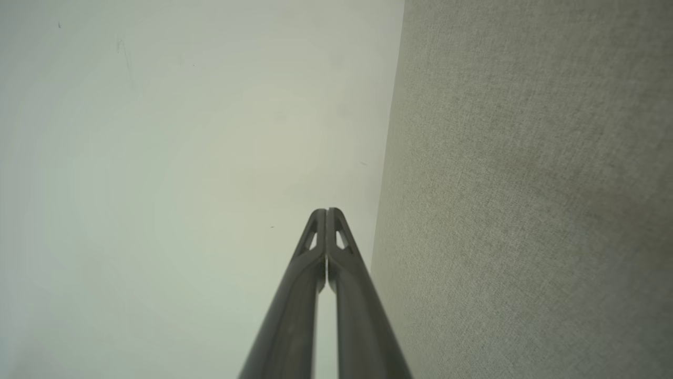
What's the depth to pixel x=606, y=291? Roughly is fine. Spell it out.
One hundred nineteen millimetres.
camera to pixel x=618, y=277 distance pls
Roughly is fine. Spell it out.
One hundred fifteen millimetres.
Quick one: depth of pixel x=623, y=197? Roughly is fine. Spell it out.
One hundred thirteen millimetres.
